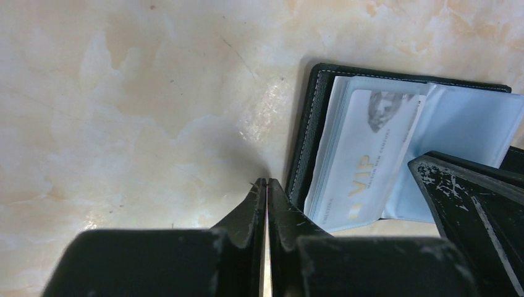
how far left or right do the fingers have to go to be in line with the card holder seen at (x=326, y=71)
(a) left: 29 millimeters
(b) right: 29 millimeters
b
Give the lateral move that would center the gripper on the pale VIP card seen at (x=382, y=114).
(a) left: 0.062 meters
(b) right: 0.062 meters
b
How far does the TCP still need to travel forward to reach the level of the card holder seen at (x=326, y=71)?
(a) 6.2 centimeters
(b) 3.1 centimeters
b
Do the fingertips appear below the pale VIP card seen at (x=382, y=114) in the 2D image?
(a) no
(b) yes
b
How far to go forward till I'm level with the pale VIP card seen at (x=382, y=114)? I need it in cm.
2.3 centimeters
